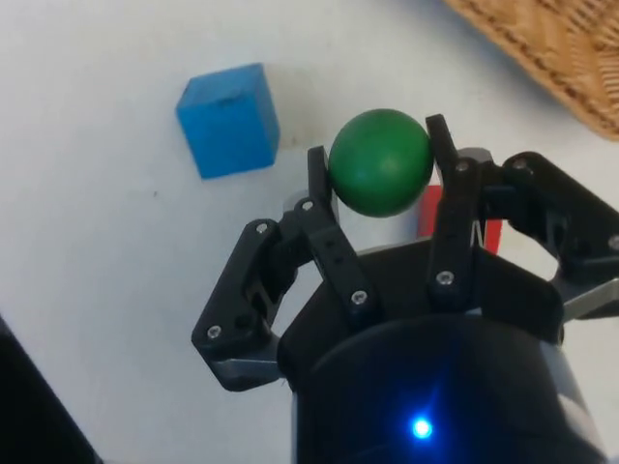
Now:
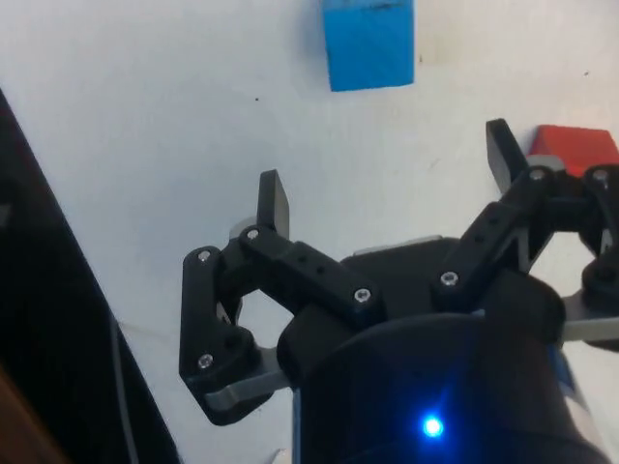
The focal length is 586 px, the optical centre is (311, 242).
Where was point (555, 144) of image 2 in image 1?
[434, 204]
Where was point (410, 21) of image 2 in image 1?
[255, 111]
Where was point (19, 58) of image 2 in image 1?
out of view
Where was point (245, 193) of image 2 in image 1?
[166, 281]
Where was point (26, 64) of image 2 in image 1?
out of view
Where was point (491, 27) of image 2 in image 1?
[351, 106]
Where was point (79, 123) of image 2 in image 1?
[3, 232]
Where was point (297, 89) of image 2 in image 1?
[191, 180]
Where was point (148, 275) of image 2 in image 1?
[93, 370]
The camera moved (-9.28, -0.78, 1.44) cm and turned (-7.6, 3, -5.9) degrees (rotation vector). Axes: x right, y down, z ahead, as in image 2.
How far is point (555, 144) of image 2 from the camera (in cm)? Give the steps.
Same point in image 1: (434, 204)
Lens distortion: small
Corrected for the turn = (434, 204) rotated by (7.6, -3, 5.9) degrees = (411, 137)
Disparity in x = 411 − 555 = -144 px
Pixels from centre = 411 − 311 = 100 px
Depth = (focal length × move right − pixels from centre × move ahead) ÷ disparity = (586 × (-9.28) − 100 × 1.44) ÷ (-144) = (-5438.08 − 144) ÷ (-144) = -5582.08 ÷ (-144) = 38.8 cm
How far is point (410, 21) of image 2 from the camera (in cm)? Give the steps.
Same point in image 1: (255, 111)
Lens distortion: small
Corrected for the turn = (255, 111) rotated by (7.6, -3, 5.9) degrees = (240, 18)
Disparity in x = 240 − 410 = -170 px
Pixels from centre = 240 − 311 = -71 px
Depth = (focal length × move right − pixels from centre × move ahead) ÷ disparity = (586 × (-9.28) − (-71) × 1.44) ÷ (-170) = (-5438.08 − (-102.24)) ÷ (-170) = -5335.84 ÷ (-170) = 31.4 cm
